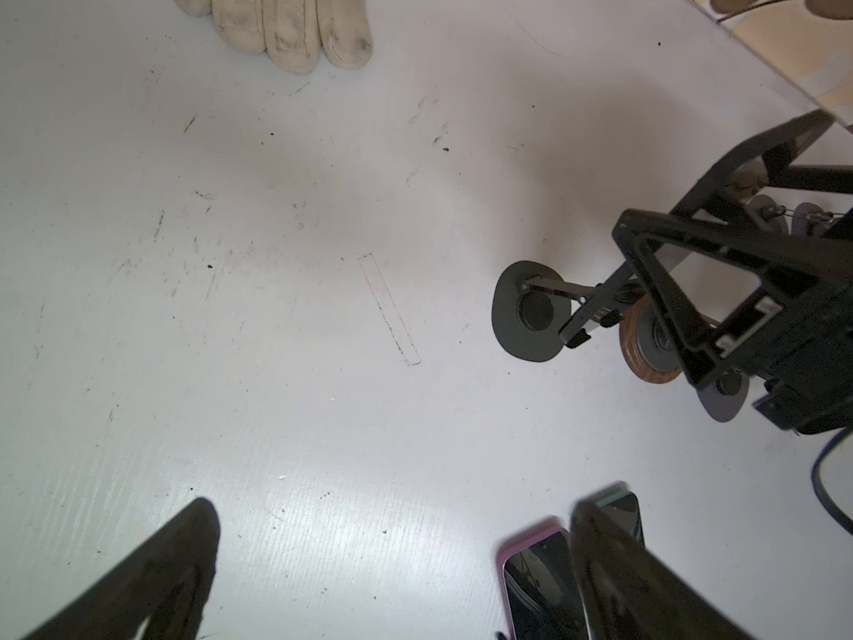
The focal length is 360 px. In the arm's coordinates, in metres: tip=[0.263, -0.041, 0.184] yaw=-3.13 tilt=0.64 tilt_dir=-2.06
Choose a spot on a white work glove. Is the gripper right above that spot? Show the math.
White work glove: pixel (291, 28)
Going straight down, the gripper lands at: (313, 414)
Offset right in the image ≈ -0.021 m
Offset up in the image ≈ 0.249 m
Image right, in the arm's axes = (cos(yaw), sin(yaw)) = (cos(-3.13), sin(-3.13)) = (-1.000, -0.012)
Image up, in the arm's axes = (-sin(yaw), cos(yaw)) = (0.012, -1.000)
Move = offset right * image right + offset up * image up = -0.021 * (-1.000, -0.012) + 0.249 * (0.012, -1.000) = (0.024, -0.249) m
Target = tip + move = (0.263, -0.041) + (0.024, -0.249) = (0.287, -0.290) m
Distance to move = sqrt(0.024^2 + (-0.249)^2) = 0.250 m
Lined up (within 0.02 m)? 0.250 >= 0.02, so no
